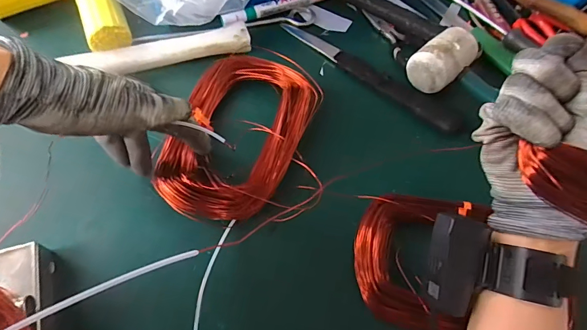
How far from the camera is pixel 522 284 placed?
25.3 centimetres

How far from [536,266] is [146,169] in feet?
1.052

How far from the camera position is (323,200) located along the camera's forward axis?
0.351m

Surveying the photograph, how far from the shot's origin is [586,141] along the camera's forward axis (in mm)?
238

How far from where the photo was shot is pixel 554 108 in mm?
240

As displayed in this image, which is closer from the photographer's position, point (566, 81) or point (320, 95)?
point (566, 81)

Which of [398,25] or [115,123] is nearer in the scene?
[115,123]

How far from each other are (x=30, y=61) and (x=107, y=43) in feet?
0.679

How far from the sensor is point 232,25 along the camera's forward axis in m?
0.434

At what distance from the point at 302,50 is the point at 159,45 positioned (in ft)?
0.530

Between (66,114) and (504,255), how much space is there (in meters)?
0.309

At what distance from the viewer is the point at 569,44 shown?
0.253 metres

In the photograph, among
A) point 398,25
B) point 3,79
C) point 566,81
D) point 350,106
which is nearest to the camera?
point 3,79

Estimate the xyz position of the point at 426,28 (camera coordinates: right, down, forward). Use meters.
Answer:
(0.158, -0.163, 0.446)

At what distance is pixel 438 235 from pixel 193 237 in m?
0.206

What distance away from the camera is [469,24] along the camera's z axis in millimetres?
461

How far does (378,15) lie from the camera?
0.464 meters

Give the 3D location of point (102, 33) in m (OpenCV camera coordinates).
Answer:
(-0.201, -0.138, 0.394)

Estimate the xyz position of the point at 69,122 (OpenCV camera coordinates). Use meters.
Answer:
(-0.141, -0.027, 0.236)

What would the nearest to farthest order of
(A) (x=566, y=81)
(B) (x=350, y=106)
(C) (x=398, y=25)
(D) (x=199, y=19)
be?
(A) (x=566, y=81) < (D) (x=199, y=19) < (B) (x=350, y=106) < (C) (x=398, y=25)

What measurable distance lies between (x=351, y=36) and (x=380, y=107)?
110 mm

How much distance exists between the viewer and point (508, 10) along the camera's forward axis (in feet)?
1.519

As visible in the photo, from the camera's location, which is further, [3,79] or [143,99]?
[143,99]
